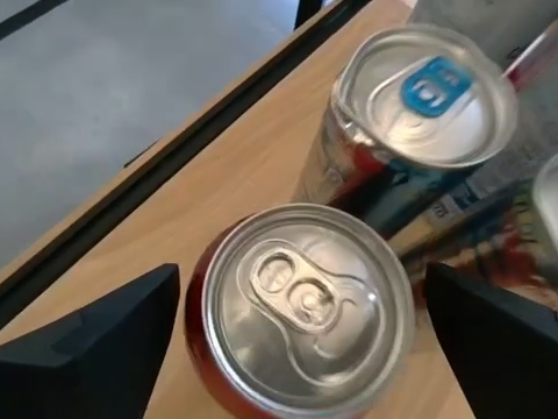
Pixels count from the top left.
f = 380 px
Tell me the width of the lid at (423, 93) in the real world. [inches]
roughly 2.1 in
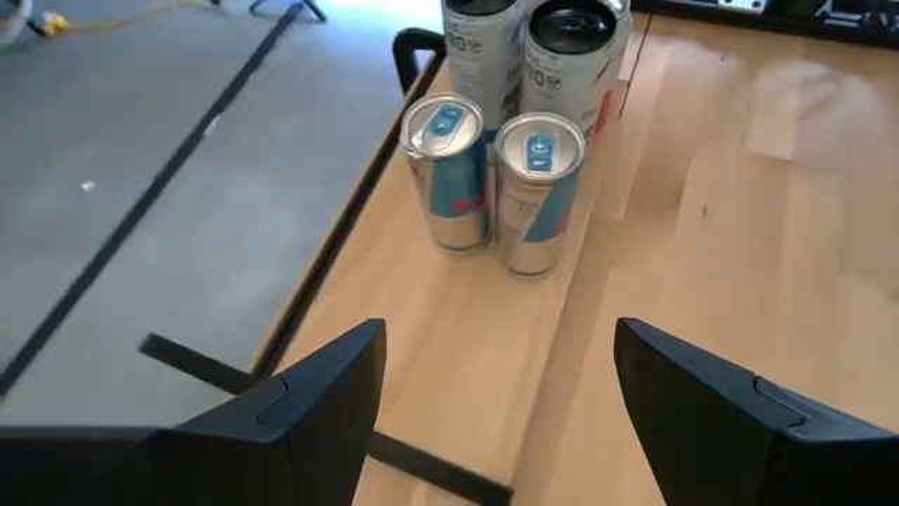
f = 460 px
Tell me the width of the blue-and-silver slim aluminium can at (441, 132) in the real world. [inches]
roughly 1.9 in
